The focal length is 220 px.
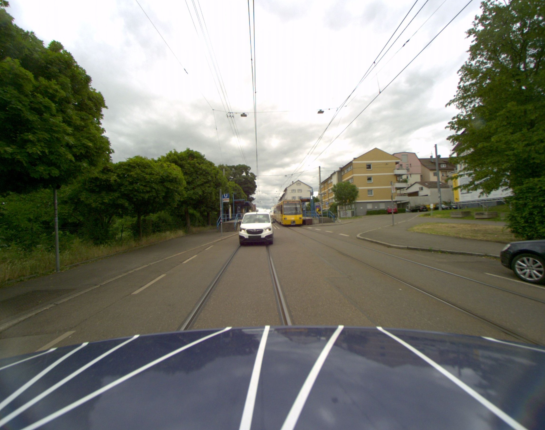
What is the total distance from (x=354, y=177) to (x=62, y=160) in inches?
1855

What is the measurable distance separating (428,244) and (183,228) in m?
17.9

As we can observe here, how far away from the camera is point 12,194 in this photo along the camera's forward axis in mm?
4785

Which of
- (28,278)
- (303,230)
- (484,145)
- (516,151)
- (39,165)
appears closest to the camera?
(39,165)

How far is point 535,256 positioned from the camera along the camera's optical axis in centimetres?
454

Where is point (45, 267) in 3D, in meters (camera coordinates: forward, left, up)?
(6.61, 7.08, -1.63)

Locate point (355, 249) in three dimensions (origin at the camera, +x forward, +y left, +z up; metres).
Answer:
(10.28, -3.88, -1.60)

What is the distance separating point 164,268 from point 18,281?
3.60m

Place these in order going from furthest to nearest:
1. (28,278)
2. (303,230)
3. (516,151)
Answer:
(303,230) → (516,151) → (28,278)

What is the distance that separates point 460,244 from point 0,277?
16136mm

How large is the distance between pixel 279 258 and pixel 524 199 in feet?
30.5

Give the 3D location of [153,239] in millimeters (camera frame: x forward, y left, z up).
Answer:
(12898, 7168, -1480)

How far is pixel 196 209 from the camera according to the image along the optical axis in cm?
2288

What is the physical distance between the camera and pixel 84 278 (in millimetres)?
6299

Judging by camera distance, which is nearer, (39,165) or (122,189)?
(39,165)

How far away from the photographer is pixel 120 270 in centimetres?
718

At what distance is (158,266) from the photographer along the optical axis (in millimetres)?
7681

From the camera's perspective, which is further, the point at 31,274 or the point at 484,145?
the point at 484,145

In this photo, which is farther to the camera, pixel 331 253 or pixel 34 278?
pixel 331 253

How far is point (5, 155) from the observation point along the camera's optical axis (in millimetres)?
3806

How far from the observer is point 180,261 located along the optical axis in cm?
841

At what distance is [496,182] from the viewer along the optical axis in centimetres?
973

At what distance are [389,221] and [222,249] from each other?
22798 millimetres
